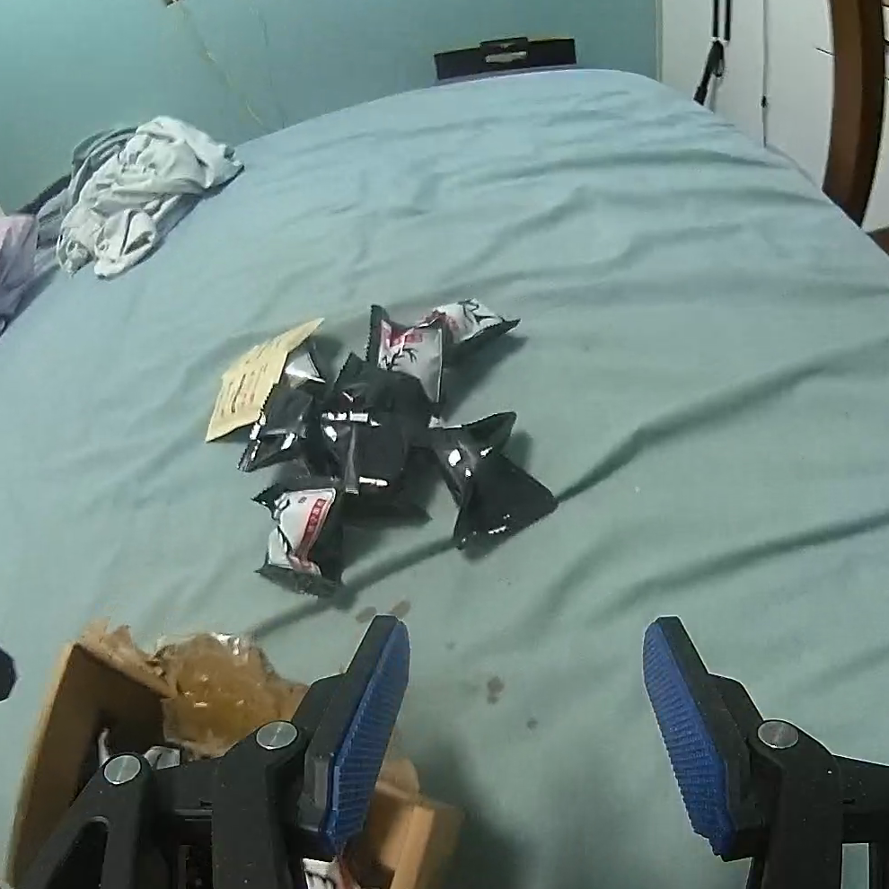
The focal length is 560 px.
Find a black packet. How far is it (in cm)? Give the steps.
Position in the image: (498, 499)
Edges: (480, 421), (508, 534)
Apparent size = sqrt((508 - 480)^2 + (534 - 421)^2) = 116 px
Real size: about 6.0 cm
Depth = focal length * real size / apparent size = 560 * 6.0 / 116 = 29.0 cm
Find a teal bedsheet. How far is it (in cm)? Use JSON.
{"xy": [778, 455], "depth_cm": 28.7}
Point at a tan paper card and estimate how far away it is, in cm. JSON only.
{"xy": [244, 391], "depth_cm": 33.5}
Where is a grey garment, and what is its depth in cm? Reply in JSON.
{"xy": [134, 180], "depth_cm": 53.0}
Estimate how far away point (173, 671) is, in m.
0.156
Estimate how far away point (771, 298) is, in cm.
36.3
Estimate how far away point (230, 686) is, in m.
0.155
